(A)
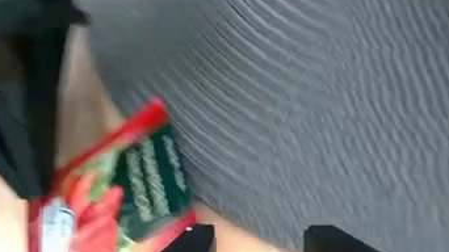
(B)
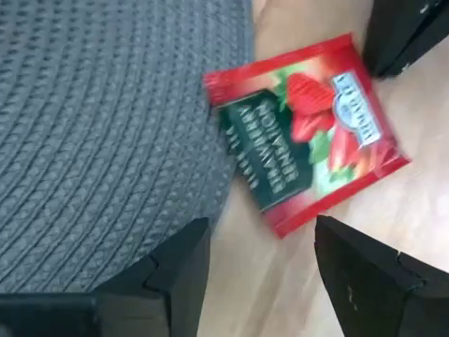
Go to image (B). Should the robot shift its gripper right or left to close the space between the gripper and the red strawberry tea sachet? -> Right
